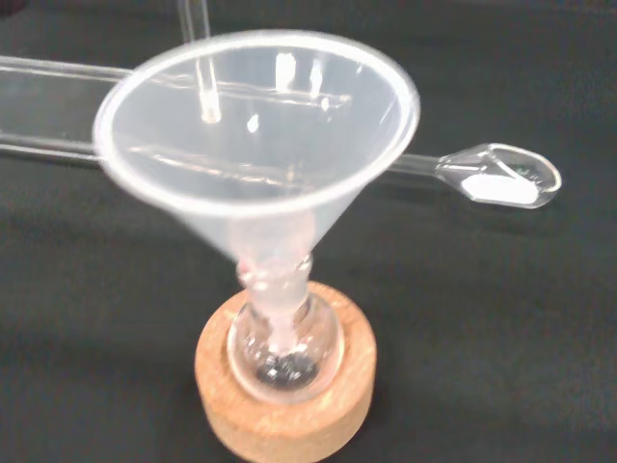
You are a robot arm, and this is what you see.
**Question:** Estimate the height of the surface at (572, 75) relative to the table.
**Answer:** 0.0in

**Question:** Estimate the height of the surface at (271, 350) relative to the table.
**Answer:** 1.9in

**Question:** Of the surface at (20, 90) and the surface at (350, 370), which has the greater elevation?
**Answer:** the surface at (350, 370)

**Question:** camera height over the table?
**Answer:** 9.9in

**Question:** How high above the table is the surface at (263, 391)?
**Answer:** 1.4in

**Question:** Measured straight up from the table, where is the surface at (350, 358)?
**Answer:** 1.2in

